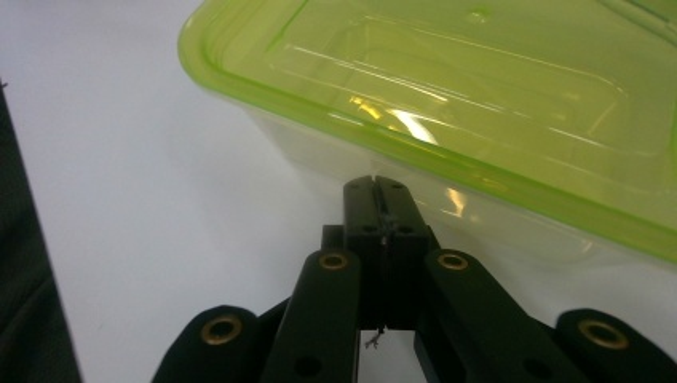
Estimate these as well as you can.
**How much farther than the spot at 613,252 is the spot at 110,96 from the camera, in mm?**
About 67 mm further away.

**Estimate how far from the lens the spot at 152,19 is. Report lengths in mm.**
About 184 mm from the camera.

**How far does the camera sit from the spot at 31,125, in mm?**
The camera is 156 mm from the spot at 31,125.

